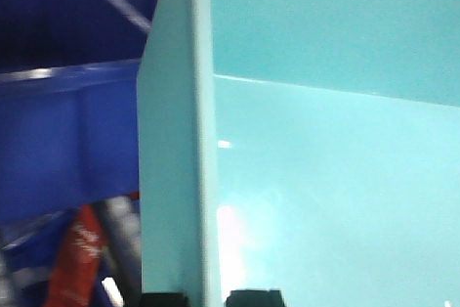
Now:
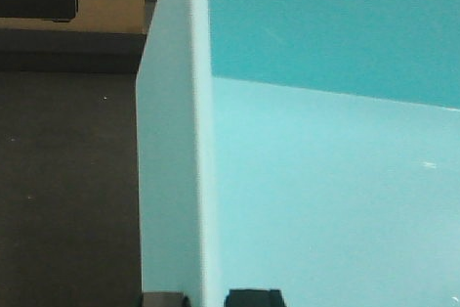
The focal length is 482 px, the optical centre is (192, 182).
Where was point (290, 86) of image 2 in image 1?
[292, 87]
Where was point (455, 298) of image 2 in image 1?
[458, 299]
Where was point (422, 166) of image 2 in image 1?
[424, 167]
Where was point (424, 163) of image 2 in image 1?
[426, 164]
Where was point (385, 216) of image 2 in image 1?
[387, 216]
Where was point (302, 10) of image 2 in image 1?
[303, 10]
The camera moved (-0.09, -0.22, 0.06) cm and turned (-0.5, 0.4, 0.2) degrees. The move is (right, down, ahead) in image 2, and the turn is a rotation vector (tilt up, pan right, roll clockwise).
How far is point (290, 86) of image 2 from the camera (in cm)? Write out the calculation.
Same point in image 1: (292, 87)
Lens distortion: small
Without the rotation = (292, 87) rotated by (0.5, -0.4, -0.2) degrees = (288, 82)
Shift in y = 82 - 86 = -4 px, too small to triangulate
Depth by eye ≈ 25.0 cm
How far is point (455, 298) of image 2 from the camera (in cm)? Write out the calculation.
Same point in image 1: (458, 299)
Lens distortion: small
Without the rotation = (458, 299) rotated by (0.5, -0.4, -0.2) degrees = (453, 293)
Shift in y = 293 - 298 = -5 px, too small to triangulate
Depth by eye ≈ 23.4 cm
